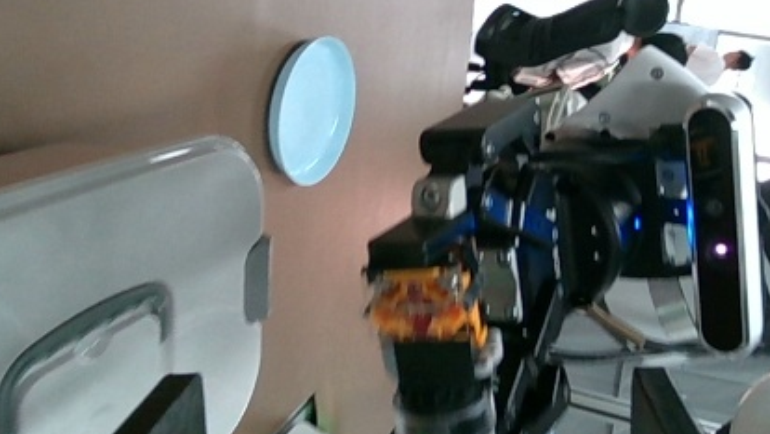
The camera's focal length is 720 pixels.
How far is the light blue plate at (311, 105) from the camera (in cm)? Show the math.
Real size ≈ 17.8 cm
Opposite edges: (311, 41), (311, 183)
Size in the image = 183 − 41 = 142 px
Depth = focal length × real size / size in the image = 720 × 17.8 / 142 = 90.3 cm
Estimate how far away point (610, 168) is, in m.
0.343
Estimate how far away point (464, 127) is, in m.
0.310
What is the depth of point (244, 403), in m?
0.546
